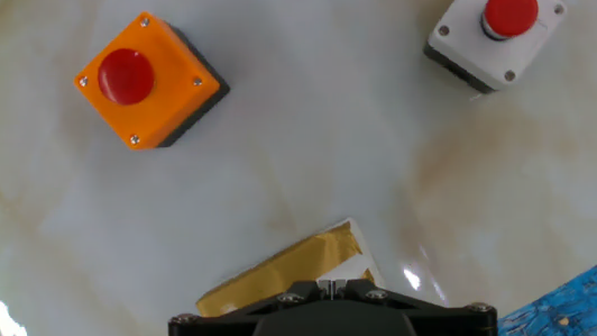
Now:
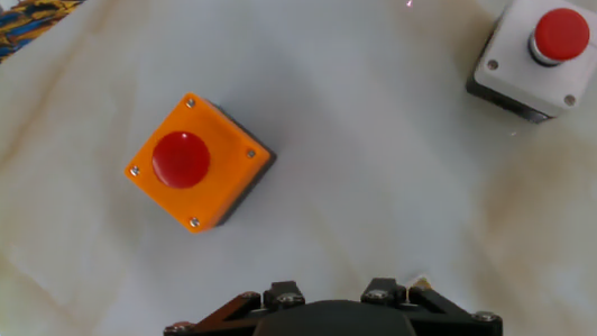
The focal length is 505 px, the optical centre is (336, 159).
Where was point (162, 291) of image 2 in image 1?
[103, 200]
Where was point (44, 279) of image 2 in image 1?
out of view
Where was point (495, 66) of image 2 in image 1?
[446, 33]
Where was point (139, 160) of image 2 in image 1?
[88, 71]
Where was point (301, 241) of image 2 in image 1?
[242, 173]
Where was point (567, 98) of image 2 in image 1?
[507, 73]
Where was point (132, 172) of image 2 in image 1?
[82, 82]
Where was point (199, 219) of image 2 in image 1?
[139, 137]
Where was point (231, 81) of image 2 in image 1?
[194, 6]
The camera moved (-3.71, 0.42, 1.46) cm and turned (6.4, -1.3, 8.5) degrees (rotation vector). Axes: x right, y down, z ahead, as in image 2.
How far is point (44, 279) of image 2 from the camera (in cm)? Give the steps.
Same point in image 1: out of view, so can't triangulate
Depth by eye ≈ 44.1 cm
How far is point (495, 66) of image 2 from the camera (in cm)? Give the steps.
Same point in image 1: (446, 33)
Lens distortion: small
With the camera's turn undone = (446, 33) rotated by (-6.4, 1.3, -8.5) degrees = (440, 76)
Disparity in x = 440 - 495 = -55 px
Pixels from centre = 440 - 336 = 104 px
Depth = (focal length · move right - pixels from centre · move ahead) / disparity = (505 · (-3.71) - 104 · 1.46) / (-55) = (-1873.55 - 151.84) / (-55) = -2025.39 / (-55) = 36.8 cm
